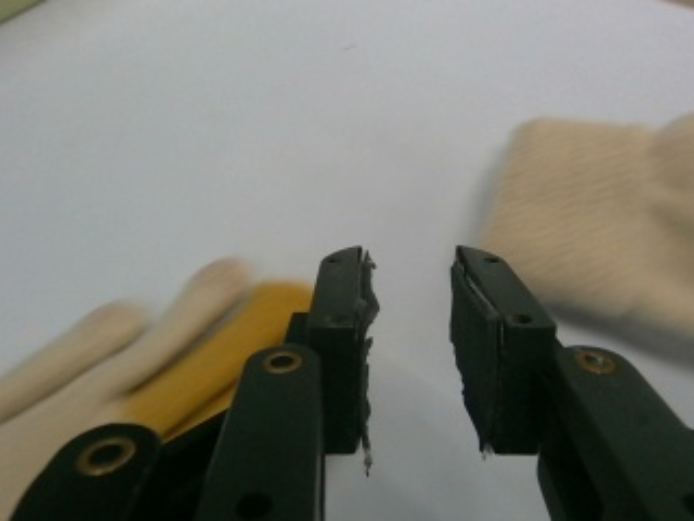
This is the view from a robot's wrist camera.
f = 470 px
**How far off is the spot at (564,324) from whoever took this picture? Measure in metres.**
approx. 0.151 m

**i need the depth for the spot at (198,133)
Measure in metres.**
approx. 0.223 m

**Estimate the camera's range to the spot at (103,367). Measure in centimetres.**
approx. 16.2 cm

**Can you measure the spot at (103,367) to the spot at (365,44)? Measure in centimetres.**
approx. 19.7 cm

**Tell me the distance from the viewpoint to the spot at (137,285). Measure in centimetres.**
approx. 18.1 cm

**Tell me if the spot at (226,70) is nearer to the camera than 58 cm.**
yes

